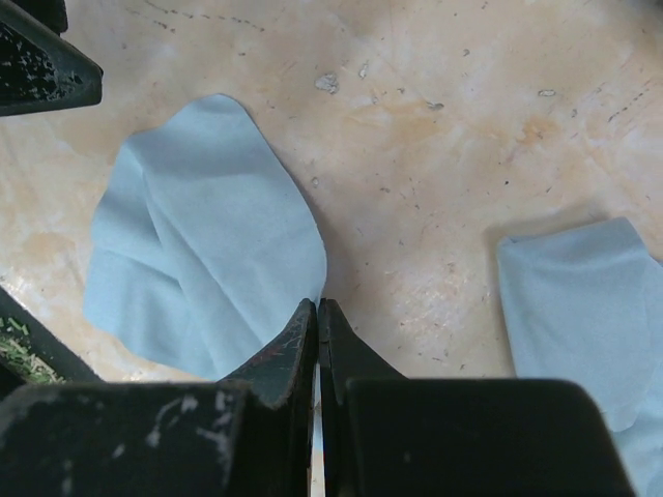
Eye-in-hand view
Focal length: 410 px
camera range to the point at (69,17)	6.4 inches
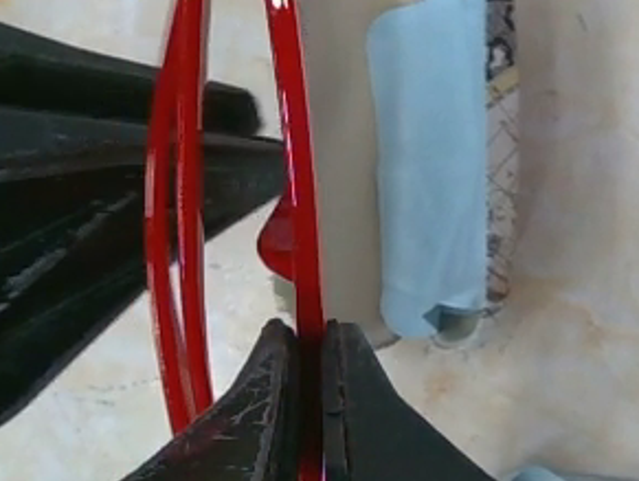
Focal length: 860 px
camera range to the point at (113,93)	6.1 inches
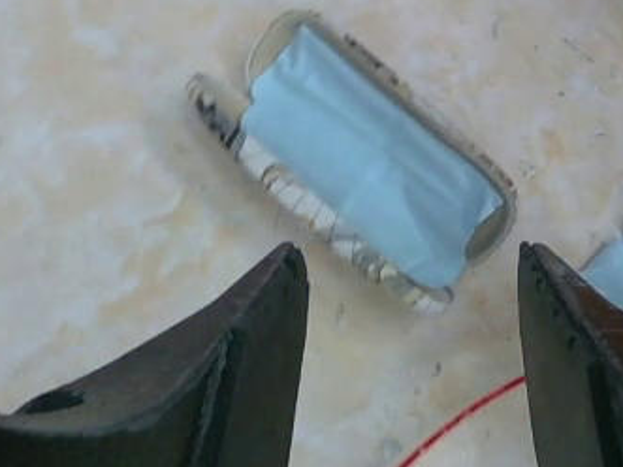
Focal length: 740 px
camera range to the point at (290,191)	12.7 inches
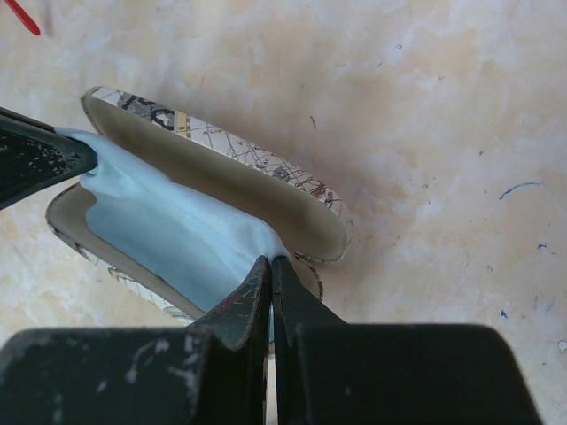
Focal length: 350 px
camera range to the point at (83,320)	9.8 inches
